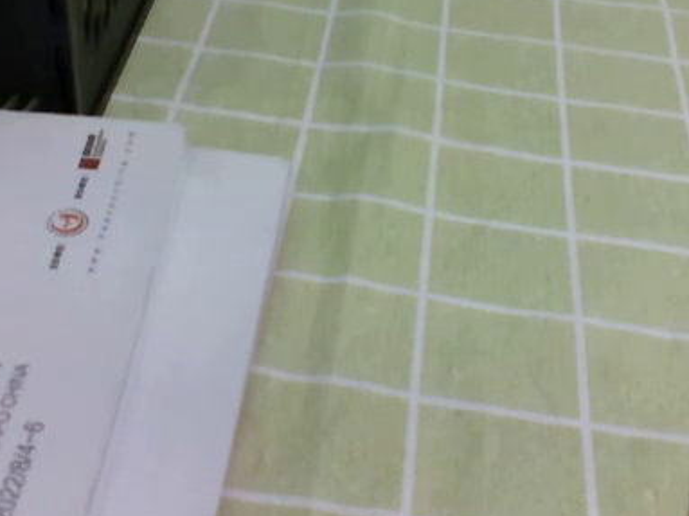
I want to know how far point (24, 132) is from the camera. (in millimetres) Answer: 326 millimetres
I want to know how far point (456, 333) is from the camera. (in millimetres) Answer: 328 millimetres
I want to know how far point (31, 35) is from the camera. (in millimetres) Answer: 327 millimetres
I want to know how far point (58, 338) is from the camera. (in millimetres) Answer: 269 millimetres
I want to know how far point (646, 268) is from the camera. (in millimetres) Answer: 360 millimetres
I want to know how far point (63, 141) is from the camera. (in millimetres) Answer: 325 millimetres
